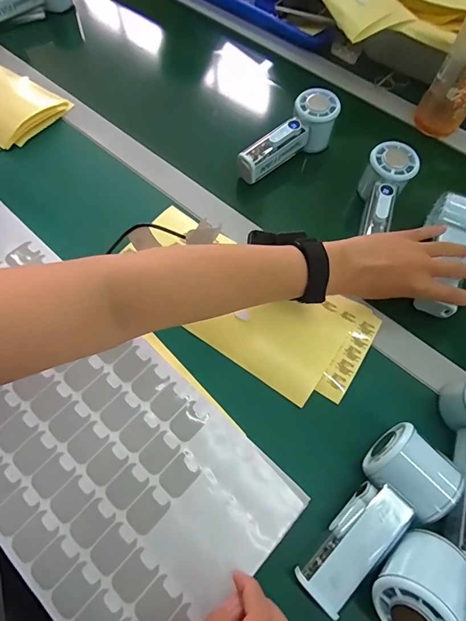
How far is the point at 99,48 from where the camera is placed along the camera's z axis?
147.5 centimetres

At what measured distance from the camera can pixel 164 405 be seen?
35.0cm

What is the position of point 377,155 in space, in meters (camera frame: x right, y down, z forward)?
(0.176, -0.187, 0.451)

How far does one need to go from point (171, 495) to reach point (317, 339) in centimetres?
20.3

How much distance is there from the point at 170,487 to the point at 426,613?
204mm

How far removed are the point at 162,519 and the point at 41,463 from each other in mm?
117

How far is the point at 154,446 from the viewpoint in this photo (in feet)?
1.098

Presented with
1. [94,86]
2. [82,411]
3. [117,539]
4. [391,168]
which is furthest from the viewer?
[94,86]

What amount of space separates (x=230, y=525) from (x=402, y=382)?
21.5 cm

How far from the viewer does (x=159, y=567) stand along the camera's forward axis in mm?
297

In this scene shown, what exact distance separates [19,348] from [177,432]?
16.6cm

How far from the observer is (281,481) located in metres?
0.327

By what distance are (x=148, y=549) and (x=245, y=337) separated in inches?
8.12

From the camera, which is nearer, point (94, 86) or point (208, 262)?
point (208, 262)

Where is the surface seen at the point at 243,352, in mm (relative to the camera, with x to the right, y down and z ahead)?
(11, 44, 391)

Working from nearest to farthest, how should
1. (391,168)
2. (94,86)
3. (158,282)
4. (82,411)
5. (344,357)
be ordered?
(158,282) < (82,411) < (344,357) < (391,168) < (94,86)

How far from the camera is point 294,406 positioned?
1.220 ft

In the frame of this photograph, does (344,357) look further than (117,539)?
Yes

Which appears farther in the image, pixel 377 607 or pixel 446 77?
pixel 446 77

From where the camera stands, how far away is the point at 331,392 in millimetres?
368

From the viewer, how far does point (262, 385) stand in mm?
382

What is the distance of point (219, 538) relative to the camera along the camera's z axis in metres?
0.307

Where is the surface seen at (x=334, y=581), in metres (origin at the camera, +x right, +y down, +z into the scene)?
(0.077, 0.205, 0.282)
